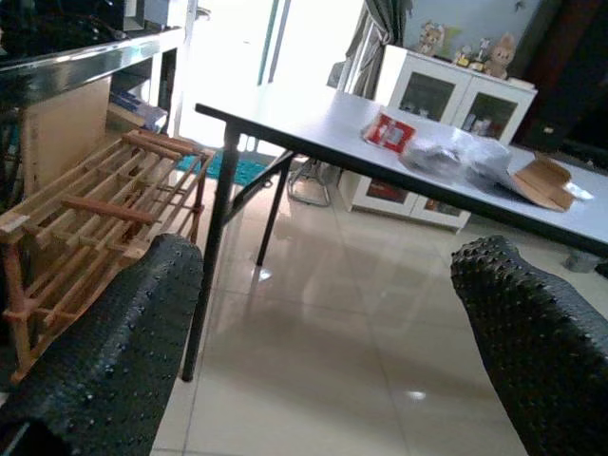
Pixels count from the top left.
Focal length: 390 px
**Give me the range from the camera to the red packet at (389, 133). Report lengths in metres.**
0.657 m.

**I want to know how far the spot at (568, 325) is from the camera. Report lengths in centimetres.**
6.5 cm.

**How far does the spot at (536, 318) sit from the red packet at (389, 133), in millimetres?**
619 mm.

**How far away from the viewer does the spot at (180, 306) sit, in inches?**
3.3 in.

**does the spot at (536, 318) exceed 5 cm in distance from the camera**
Yes.

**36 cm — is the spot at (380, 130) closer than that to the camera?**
No.

